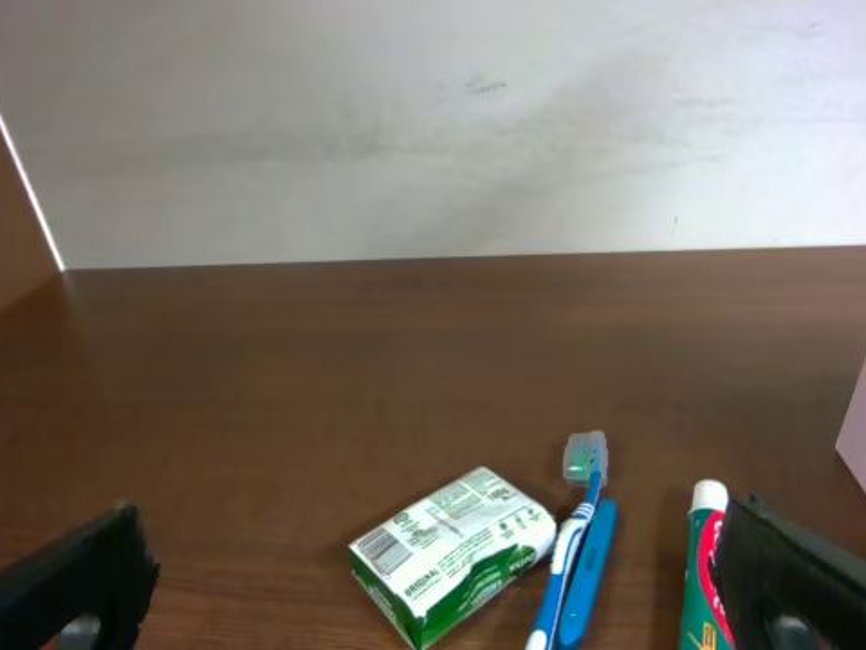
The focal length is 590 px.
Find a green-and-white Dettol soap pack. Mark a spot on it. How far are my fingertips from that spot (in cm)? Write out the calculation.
Where the fingertips would meet: at (433, 533), depth: about 9.5 cm
Green-and-white Dettol soap pack: at (442, 557), depth: about 25.5 cm
Ahead = object depth - fingertip depth = 25.5 - 9.5 = 16.0 cm
Right of the fingertips: about 0.3 cm
Down from the fingertips: about 6.7 cm
Distance = sqrt(ahead^2 + right^2 + down^2) = sqrt(16.0^2 + 0.3^2 + 6.7^2) = 17.3 cm
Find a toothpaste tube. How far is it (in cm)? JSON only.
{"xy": [702, 612], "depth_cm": 24.0}
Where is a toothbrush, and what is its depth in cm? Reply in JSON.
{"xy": [587, 452], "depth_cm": 33.1}
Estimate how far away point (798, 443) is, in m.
0.34
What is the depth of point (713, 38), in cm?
50.6
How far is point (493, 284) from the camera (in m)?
0.57
